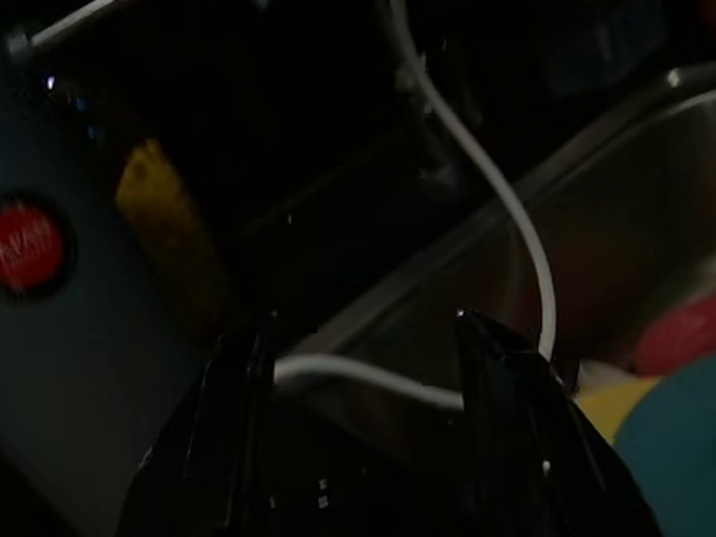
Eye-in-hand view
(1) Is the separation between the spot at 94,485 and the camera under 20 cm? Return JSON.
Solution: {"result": false}
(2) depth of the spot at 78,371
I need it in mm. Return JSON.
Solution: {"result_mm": 297}
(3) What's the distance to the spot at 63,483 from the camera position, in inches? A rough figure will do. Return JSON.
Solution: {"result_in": 12}
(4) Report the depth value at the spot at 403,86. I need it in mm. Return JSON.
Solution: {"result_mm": 572}
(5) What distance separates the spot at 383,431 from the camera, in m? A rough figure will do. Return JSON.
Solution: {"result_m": 0.46}
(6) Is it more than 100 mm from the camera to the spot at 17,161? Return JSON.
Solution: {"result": true}
